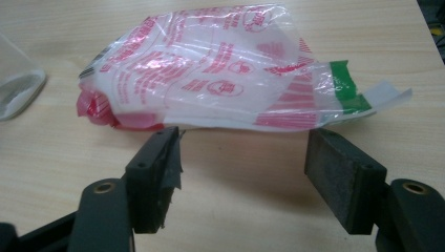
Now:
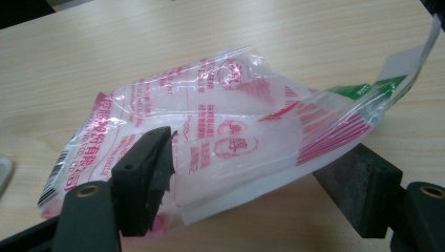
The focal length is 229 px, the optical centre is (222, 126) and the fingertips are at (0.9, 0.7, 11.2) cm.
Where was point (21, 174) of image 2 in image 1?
[53, 84]
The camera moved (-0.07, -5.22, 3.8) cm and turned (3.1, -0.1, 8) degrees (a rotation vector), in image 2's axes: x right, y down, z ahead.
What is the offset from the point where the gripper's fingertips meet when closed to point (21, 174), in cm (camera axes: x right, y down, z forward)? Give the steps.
Same point in image 1: (53, 84)
Lens distortion: small
With the camera's turn undone = (53, 84) rotated by (-3.1, 0.1, -8) degrees = (51, 120)
Parallax in y = 120 - 174 = -54 px
Pixels from centre = 120 - 126 = -6 px
Depth = (focal length * move down - pixels from centre * move ahead) / parallax = (229 * (-5.22) - (-6) * 3.8) / (-54) = (-1195.38 - (-22.8)) / (-54) = -1172.58 / (-54) = 21.7 cm
Right of the camera ≈ -19.2 cm
Down from the camera ≈ 4.7 cm
From the fingertips = (right, down, depth) - fingertips = (-19.2, 4.7, 21.7) - (0.9, 0.7, 11.2) = (-20.1, 4.0, 10.5) cm
Between the fingers? no
